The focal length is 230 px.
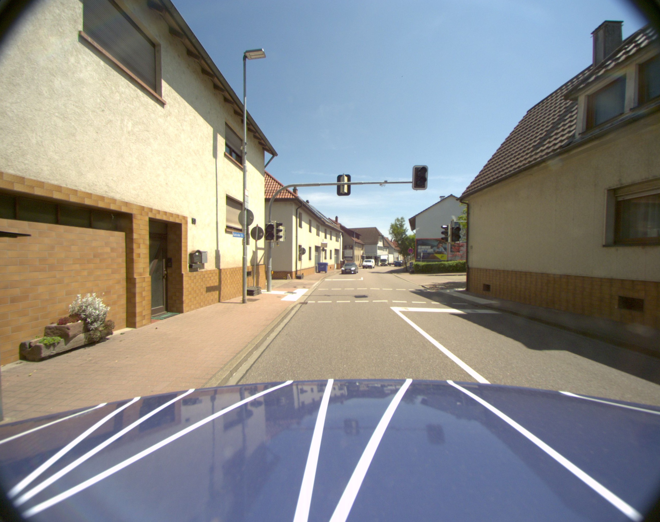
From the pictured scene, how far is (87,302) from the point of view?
4061 mm

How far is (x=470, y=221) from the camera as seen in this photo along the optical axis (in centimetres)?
1112

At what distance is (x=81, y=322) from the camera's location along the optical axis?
3.68 m

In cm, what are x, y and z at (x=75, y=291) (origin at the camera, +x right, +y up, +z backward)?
(-428, -46, -388)

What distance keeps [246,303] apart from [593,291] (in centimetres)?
1013

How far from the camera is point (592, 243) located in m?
5.97

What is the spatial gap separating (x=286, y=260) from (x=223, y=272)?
9.76 metres

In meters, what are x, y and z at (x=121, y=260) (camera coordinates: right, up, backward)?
(-4.19, 0.07, -4.63)

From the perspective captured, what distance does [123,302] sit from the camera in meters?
4.66

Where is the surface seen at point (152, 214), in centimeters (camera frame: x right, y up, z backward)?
(-400, 111, -520)

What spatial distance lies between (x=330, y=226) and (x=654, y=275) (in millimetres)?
29001

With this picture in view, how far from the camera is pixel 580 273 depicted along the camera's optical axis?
6266mm

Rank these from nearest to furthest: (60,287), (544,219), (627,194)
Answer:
1. (60,287)
2. (627,194)
3. (544,219)

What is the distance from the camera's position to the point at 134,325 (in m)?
4.72

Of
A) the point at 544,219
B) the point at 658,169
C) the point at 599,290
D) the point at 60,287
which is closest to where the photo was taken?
the point at 60,287

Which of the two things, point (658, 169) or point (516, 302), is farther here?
point (516, 302)

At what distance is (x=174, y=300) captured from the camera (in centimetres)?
601

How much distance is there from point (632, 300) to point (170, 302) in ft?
36.0

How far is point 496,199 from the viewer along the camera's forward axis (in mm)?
9358

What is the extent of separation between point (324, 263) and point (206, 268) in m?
21.5

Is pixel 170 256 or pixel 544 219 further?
pixel 544 219

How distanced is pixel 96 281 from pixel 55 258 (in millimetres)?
716
